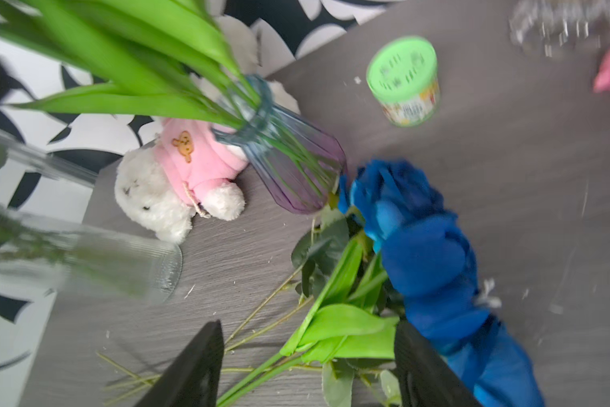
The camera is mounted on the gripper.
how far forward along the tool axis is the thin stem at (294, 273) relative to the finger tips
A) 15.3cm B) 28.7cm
A) 15.3cm

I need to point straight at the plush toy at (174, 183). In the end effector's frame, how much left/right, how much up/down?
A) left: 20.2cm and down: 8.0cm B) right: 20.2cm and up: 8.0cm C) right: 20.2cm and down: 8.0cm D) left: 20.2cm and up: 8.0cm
A) left: 20.2cm and down: 8.0cm

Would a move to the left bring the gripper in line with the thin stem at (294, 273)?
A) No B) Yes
B) Yes

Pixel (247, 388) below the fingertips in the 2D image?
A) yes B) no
A) yes

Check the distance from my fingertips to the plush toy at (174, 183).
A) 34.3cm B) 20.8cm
A) 34.3cm

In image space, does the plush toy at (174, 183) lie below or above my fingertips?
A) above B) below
A) above

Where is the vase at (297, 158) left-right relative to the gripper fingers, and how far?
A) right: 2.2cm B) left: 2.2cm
B) left: 2.2cm

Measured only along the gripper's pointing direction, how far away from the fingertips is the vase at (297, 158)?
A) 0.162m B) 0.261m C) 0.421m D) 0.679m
A) 0.162m

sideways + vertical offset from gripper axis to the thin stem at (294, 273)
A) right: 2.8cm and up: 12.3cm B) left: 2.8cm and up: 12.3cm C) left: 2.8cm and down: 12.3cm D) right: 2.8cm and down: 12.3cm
C) left: 2.8cm and down: 12.3cm

